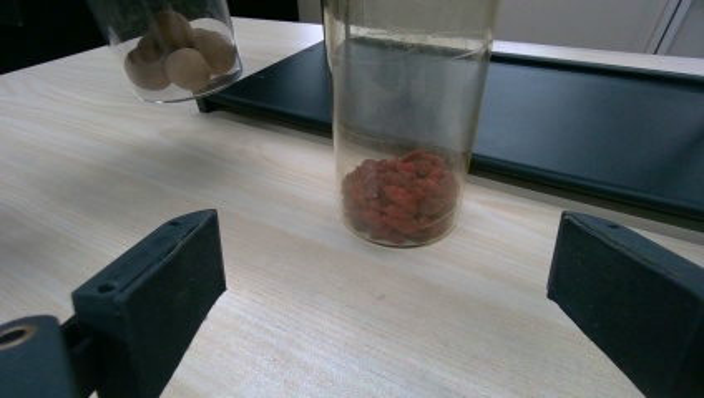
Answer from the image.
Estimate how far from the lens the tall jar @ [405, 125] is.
~14.0 cm.
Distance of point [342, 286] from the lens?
~15.8 cm.
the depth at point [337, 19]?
~12.7 cm.
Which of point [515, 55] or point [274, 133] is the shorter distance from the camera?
Point [274, 133].
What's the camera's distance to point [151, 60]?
~18.5 cm.
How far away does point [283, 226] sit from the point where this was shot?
~19.1 cm.
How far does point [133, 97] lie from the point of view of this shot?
~33.9 cm.
